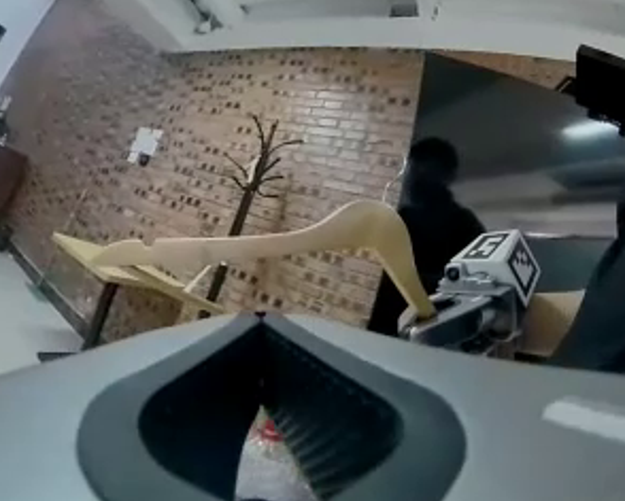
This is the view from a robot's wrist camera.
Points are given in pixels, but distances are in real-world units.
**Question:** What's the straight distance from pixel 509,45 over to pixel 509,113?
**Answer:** They're about 1.24 metres apart.

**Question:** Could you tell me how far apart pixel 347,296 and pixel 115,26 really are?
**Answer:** I'd say 3.93 metres.

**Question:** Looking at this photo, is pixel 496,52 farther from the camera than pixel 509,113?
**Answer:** yes

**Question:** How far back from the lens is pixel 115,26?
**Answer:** Estimated at 2.73 metres.

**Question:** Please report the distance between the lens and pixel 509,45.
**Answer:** Maybe 1.42 metres.

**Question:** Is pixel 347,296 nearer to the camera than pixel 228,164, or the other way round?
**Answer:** Pixel 347,296 is nearer the lens.

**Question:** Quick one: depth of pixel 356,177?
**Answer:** Depth: 1.62 metres.

